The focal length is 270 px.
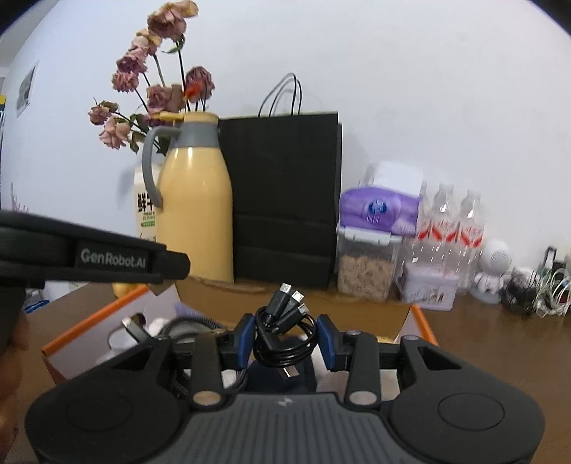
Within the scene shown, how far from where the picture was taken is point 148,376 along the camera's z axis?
0.200 ft

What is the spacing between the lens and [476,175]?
1.462ft

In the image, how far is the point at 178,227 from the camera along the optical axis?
387 millimetres

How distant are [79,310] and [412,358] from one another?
0.478 m

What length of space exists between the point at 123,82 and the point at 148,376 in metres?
0.635

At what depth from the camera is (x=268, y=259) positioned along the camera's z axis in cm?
51.2

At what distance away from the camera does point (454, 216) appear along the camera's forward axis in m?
0.458

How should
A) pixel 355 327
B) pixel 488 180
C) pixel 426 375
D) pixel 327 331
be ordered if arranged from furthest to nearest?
pixel 488 180 > pixel 355 327 > pixel 327 331 > pixel 426 375

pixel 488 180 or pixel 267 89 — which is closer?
pixel 488 180

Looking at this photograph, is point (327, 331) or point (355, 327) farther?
point (355, 327)

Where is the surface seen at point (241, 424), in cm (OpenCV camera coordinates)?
(-1.0, 3.5, 4.8)

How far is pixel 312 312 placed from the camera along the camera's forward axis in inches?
12.44

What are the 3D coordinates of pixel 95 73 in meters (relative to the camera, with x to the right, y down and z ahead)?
(-0.754, -0.726, 0.645)

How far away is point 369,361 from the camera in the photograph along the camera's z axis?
7.5 centimetres

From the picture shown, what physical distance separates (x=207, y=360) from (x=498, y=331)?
474mm

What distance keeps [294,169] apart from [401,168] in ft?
0.667

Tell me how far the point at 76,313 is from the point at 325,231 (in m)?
0.459

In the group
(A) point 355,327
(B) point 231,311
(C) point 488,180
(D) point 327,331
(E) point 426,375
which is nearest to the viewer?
(E) point 426,375

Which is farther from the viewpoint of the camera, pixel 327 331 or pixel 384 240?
pixel 384 240

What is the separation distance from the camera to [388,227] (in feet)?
1.322

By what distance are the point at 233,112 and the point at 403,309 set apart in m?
0.560

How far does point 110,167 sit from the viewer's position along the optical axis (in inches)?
28.42

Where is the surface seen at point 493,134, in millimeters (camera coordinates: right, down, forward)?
(455, -272, 404)
